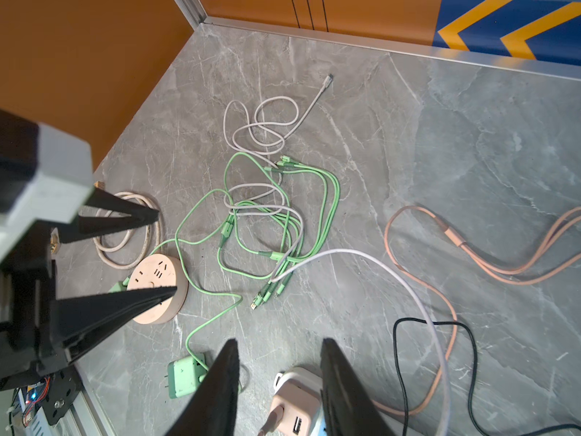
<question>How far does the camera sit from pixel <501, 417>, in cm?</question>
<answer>24.3 centimetres</answer>
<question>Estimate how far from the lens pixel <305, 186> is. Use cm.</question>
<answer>38.3 centimetres</answer>
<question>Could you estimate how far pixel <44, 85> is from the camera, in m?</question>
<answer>0.483 metres</answer>
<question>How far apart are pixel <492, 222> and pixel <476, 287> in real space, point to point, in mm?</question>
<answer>74 millimetres</answer>
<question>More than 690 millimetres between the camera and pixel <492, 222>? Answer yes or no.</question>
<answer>No</answer>
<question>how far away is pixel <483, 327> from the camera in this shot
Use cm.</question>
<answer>26.8 centimetres</answer>
